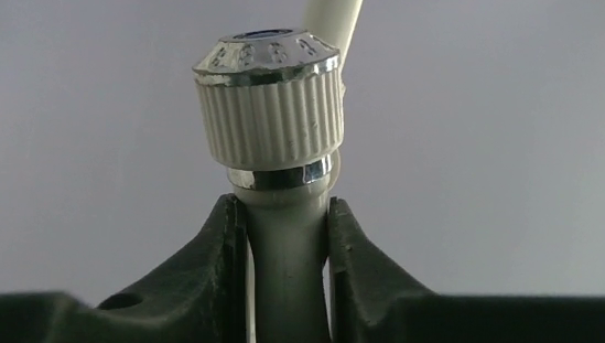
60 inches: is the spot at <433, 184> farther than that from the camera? no
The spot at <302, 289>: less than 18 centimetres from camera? yes
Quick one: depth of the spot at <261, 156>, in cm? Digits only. 12.0
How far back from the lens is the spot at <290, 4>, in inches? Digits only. 28.7
